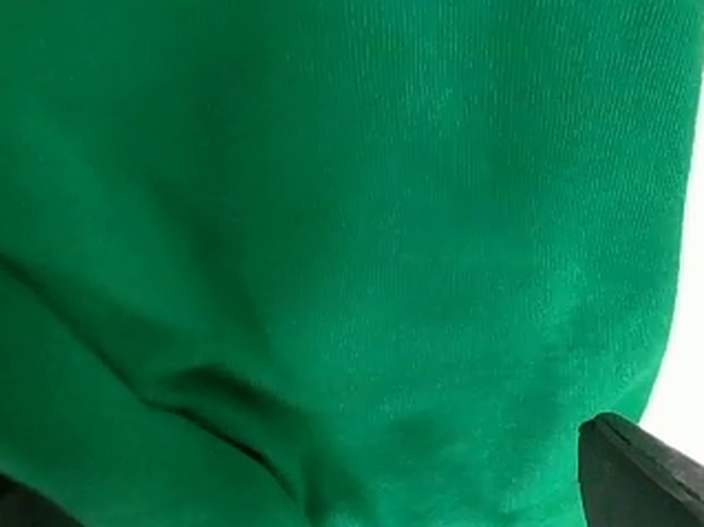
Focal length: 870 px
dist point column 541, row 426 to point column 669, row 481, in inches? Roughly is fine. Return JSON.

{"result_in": 2}

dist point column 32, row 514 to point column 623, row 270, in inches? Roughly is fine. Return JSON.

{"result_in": 4}

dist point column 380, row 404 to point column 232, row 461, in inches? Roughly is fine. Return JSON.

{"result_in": 1}

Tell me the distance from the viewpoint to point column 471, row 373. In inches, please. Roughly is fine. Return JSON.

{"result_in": 6}

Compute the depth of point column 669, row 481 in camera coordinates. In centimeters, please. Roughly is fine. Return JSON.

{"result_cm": 10}

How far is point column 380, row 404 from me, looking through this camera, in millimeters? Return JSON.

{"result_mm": 140}

